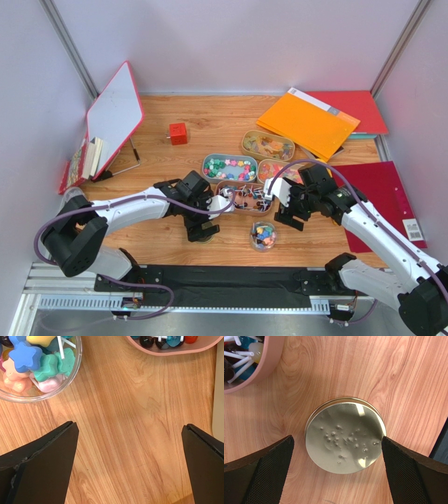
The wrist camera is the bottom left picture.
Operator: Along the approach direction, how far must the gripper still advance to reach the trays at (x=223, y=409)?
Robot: 60 millimetres forward.
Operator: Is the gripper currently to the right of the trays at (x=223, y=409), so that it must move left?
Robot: No
